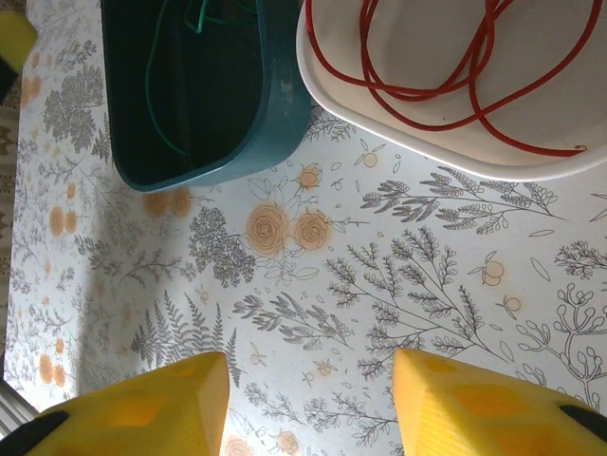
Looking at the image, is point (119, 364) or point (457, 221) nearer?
point (457, 221)

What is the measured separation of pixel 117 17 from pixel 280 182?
198 mm

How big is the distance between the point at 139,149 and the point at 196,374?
0.268 m

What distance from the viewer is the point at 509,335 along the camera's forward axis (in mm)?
197

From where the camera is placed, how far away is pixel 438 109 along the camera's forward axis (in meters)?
0.216

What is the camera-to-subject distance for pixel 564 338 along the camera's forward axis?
0.603 ft

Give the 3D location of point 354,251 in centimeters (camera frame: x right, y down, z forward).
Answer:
(3.2, 1.6, 24.8)

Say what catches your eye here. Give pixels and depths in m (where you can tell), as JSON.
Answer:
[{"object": "red cable", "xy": [426, 93]}, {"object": "table", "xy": [398, 276], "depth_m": 0.231}]

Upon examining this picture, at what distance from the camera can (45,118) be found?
50.7cm

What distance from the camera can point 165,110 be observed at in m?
0.328

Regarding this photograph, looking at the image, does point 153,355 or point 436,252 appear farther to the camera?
point 153,355

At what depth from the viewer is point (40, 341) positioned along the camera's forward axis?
20.06 inches

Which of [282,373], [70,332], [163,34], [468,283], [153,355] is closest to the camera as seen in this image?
[468,283]

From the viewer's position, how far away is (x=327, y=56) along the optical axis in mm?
204

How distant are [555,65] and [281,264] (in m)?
0.206

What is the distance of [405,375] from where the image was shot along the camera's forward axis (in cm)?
8.2

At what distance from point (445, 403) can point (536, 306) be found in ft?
0.519

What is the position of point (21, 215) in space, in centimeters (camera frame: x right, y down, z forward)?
(-42.6, -1.9, 54.7)
